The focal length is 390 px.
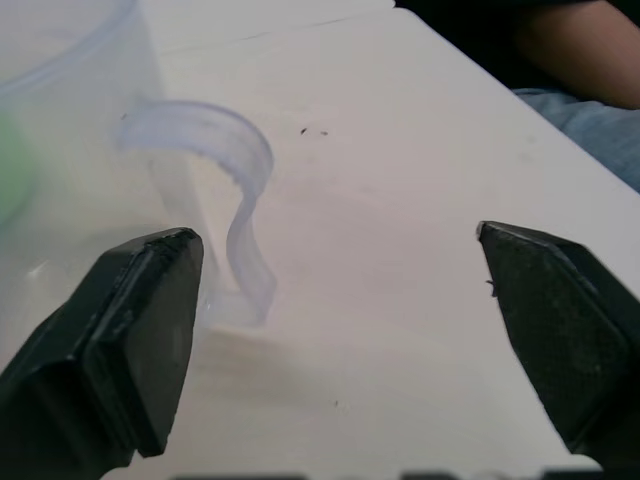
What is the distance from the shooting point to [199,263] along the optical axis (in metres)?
0.10

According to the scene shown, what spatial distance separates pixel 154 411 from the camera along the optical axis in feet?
0.22

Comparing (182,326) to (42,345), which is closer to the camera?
(42,345)

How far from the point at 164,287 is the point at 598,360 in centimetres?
7.4

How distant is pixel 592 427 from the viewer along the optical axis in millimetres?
64

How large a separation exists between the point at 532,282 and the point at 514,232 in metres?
0.01

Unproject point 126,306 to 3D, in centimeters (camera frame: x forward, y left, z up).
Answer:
(6.1, 3.0, -1.1)

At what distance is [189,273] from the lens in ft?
0.28

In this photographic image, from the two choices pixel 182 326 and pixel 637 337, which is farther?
pixel 182 326

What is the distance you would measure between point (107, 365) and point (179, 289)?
0.074 feet

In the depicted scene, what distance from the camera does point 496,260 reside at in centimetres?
9.3

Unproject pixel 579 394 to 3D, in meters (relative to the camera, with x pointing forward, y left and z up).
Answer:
(0.066, -0.044, -0.027)

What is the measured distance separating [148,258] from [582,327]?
76 millimetres

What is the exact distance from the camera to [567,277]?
6.7cm

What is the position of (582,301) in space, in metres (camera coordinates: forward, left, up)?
(0.064, -0.043, -0.011)

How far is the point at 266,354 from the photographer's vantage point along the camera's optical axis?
0.14m

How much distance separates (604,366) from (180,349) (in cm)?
7.4

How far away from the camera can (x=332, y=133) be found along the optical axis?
221 mm

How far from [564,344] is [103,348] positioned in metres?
0.08

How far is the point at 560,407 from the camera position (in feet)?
0.23
